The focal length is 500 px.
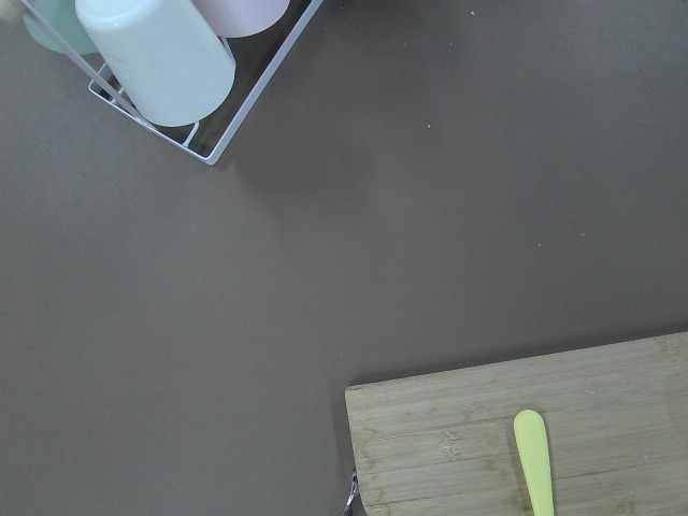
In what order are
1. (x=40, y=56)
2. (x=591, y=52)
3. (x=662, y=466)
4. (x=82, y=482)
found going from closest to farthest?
(x=662, y=466) < (x=82, y=482) < (x=591, y=52) < (x=40, y=56)

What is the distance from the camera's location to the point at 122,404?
405mm

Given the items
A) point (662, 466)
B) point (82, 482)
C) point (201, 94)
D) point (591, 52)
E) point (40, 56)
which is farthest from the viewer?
point (40, 56)

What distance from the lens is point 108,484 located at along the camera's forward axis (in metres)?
0.40

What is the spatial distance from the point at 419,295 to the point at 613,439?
0.17m

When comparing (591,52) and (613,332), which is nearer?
(613,332)

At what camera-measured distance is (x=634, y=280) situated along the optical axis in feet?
1.28

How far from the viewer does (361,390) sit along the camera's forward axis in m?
0.38

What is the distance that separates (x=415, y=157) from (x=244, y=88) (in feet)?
0.53

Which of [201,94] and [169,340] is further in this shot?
[169,340]

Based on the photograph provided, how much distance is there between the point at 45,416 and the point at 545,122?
18.86 inches

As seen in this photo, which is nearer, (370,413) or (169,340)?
(370,413)

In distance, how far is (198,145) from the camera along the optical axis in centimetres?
43.2

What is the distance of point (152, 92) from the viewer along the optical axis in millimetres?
319

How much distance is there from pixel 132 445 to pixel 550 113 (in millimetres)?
437

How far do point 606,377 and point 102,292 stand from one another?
1.326ft

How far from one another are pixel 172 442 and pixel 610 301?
0.36 m

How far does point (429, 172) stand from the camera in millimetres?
418

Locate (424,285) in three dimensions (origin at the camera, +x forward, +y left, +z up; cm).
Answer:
(40.3, -6.4, -2.0)

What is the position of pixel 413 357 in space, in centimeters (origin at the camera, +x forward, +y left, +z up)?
(39.4, -5.4, -7.6)

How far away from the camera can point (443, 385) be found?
1.224 feet

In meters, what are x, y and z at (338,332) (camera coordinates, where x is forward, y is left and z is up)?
(0.402, 0.005, -0.058)

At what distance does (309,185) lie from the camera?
1.389ft
